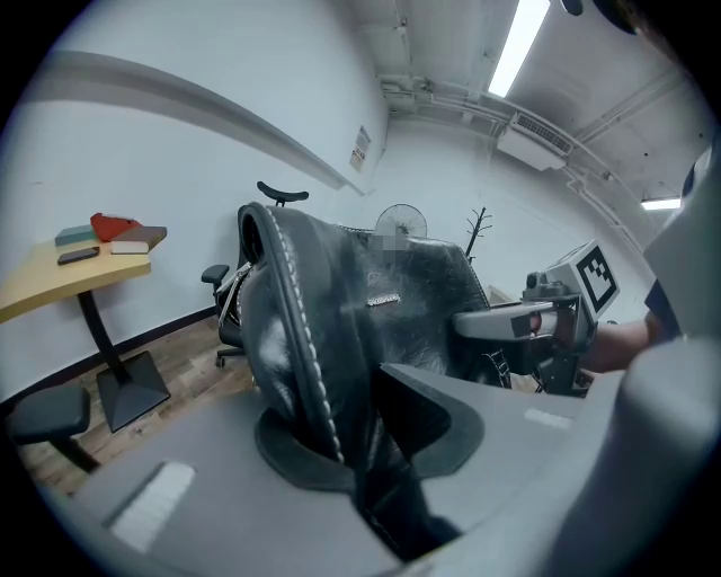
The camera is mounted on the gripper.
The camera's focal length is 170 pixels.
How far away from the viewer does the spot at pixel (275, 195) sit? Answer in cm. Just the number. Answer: 94.1
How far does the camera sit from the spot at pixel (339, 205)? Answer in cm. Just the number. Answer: 216.9
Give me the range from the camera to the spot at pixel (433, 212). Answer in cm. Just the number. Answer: 223.6
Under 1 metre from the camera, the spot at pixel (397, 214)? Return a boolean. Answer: false
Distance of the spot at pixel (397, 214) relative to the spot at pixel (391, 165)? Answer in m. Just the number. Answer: 0.917
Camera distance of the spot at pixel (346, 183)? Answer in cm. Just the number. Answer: 200.6
